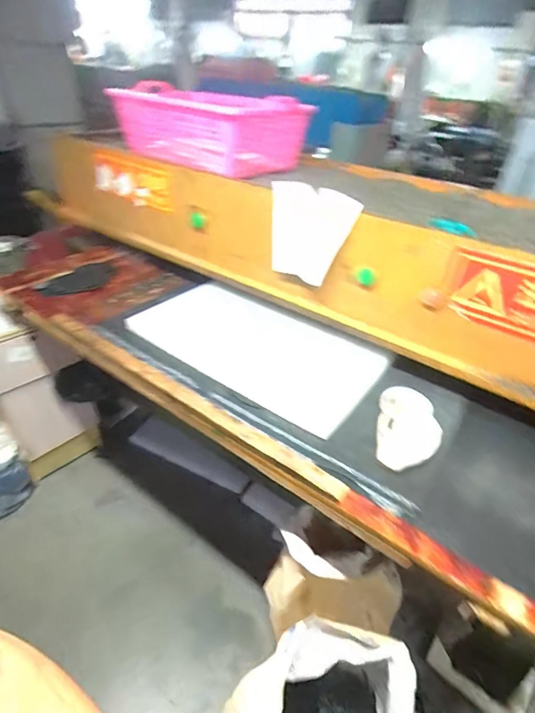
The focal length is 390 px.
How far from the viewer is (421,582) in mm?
1380

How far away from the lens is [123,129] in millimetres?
1172

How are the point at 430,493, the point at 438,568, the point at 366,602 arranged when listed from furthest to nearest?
the point at 366,602
the point at 430,493
the point at 438,568

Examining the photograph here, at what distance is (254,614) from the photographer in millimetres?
1309

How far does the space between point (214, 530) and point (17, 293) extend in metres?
1.156

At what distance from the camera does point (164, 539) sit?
1495 millimetres

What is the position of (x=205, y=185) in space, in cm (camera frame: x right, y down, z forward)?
(-16.2, -45.0, 104.0)

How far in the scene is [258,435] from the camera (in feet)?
2.550

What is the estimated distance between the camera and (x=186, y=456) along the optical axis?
1.809m

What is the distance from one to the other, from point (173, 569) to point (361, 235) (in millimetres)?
1292

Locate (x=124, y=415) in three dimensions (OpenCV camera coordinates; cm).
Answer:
(-69.0, 28.5, 191.0)

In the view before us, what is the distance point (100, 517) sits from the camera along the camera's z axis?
1.532 m

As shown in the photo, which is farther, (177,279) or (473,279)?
(177,279)

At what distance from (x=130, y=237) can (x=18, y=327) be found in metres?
0.461

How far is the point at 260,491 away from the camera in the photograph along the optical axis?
1.638 metres

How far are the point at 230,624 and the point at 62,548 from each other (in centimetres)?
65.2

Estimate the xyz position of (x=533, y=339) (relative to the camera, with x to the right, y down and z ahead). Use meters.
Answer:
(0.522, -0.033, 0.777)

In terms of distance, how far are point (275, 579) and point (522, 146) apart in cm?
260.1

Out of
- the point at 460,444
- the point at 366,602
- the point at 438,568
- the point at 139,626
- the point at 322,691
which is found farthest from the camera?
the point at 139,626

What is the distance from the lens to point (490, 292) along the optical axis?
766 millimetres

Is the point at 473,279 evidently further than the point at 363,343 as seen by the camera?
No

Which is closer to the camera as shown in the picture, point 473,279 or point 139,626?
point 473,279

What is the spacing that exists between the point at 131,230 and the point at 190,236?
0.763ft
